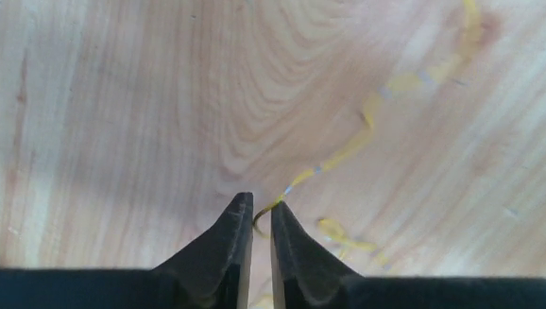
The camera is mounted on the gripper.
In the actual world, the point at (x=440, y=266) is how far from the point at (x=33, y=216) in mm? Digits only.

178

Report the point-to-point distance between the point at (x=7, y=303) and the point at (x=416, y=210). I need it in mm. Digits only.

156

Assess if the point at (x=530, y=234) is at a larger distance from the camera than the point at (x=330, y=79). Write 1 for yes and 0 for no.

1

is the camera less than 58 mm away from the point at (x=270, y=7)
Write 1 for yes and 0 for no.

0

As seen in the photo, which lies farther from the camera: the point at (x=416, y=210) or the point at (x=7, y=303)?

point at (x=416, y=210)

